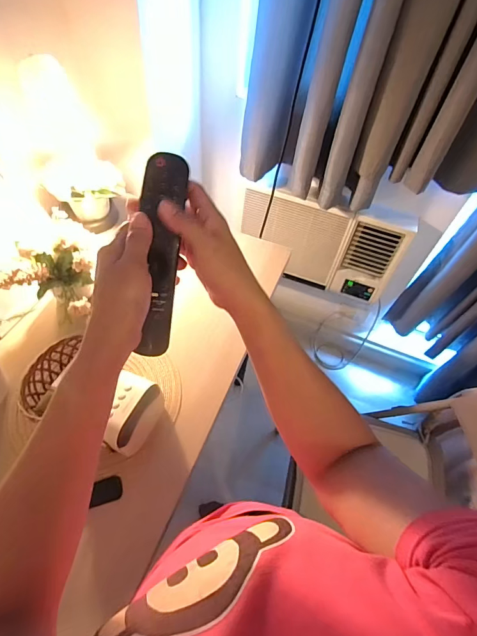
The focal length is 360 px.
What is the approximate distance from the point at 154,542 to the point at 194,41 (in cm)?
107.1

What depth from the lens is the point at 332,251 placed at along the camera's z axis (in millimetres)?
1158

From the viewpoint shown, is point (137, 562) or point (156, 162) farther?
point (137, 562)

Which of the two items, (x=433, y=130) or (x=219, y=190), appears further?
(x=219, y=190)

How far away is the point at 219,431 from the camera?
1.190 metres

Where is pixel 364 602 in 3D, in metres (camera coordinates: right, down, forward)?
(0.072, 0.164, 0.207)

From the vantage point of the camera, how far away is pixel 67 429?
11.01 inches

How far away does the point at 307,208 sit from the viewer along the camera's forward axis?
1.073 meters

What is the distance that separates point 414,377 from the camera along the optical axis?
1.395 m

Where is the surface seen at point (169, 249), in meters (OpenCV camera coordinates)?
(-0.064, -0.063, 0.331)

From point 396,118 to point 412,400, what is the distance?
99.0 centimetres

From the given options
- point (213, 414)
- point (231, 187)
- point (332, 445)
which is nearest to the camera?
point (332, 445)

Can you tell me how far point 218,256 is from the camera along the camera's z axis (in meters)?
0.314

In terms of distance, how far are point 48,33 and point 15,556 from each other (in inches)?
31.38

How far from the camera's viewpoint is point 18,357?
71.4 cm

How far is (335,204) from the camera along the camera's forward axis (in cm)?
98.5

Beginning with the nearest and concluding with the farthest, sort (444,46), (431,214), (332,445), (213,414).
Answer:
1. (332,445)
2. (213,414)
3. (444,46)
4. (431,214)

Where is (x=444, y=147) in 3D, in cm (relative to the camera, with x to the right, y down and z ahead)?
(46.2, -38.1, 80.4)

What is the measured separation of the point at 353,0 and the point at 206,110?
483mm

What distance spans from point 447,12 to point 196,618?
0.963 m

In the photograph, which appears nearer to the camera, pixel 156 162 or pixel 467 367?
pixel 156 162

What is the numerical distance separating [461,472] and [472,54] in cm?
98.3

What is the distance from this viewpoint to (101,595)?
1.537 ft
